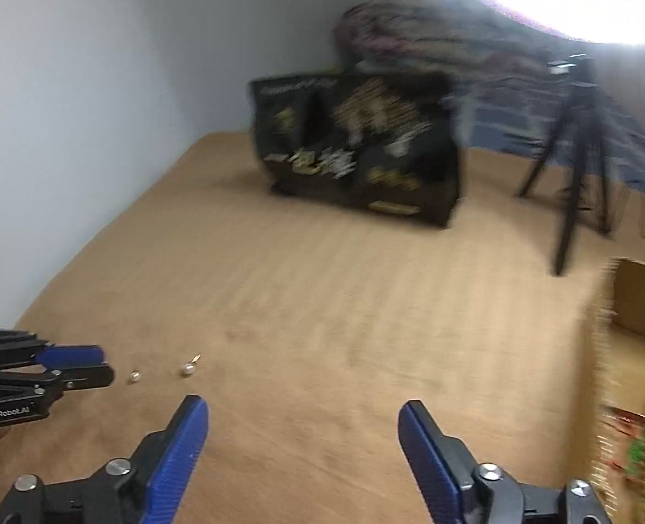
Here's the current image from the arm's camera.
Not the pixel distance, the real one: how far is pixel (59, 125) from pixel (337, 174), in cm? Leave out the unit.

41.5

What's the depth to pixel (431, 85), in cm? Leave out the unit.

25.7

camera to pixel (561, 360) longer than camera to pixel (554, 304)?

no

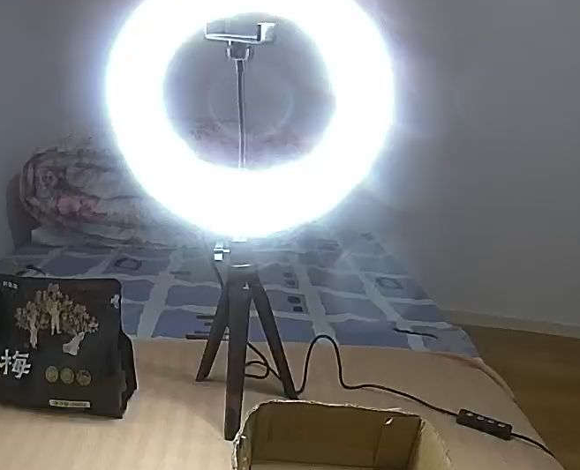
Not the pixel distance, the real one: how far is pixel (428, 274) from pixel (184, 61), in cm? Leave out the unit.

155.3

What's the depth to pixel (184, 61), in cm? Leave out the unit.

52.5

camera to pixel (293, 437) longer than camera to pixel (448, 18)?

no

